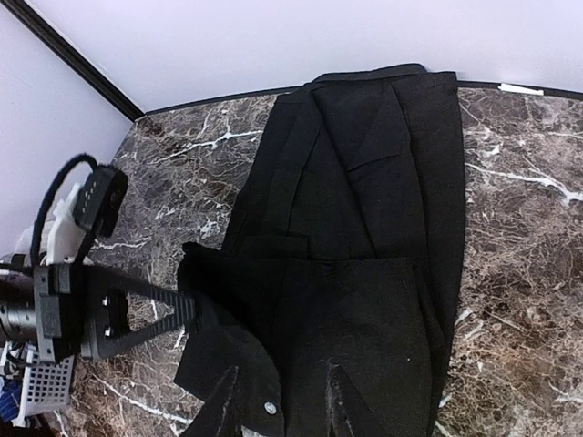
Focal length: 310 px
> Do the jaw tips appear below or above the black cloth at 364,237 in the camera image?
below
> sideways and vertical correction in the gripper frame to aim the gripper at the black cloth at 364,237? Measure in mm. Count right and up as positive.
76, -52
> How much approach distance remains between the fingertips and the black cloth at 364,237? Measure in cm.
19.1
